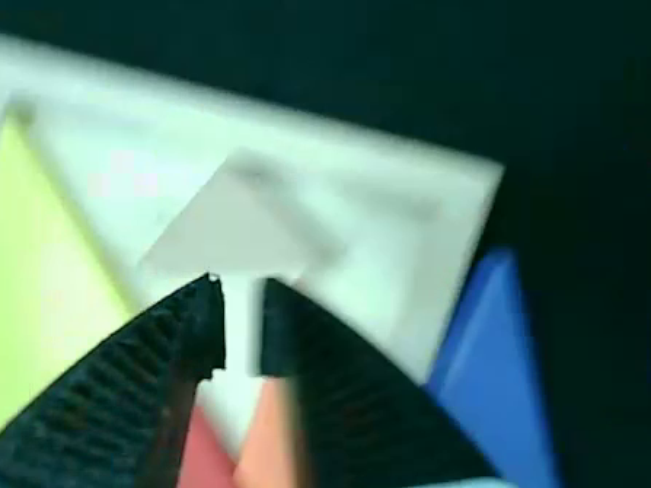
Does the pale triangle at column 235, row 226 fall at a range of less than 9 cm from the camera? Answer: no
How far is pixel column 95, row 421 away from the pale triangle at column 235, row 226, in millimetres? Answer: 74
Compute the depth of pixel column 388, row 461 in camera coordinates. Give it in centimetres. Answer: 9.0
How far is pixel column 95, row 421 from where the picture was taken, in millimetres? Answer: 92
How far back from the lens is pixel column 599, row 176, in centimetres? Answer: 15.5
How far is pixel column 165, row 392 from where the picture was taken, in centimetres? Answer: 9.9
